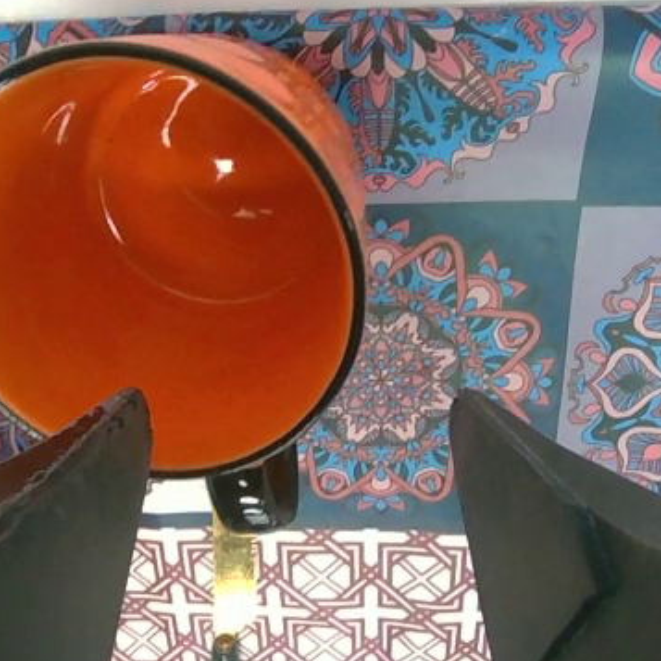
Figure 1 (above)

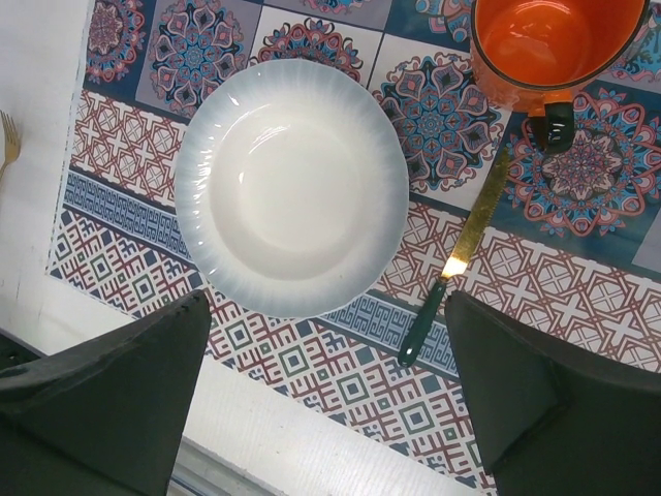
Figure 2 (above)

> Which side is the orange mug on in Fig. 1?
left
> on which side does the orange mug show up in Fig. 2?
right
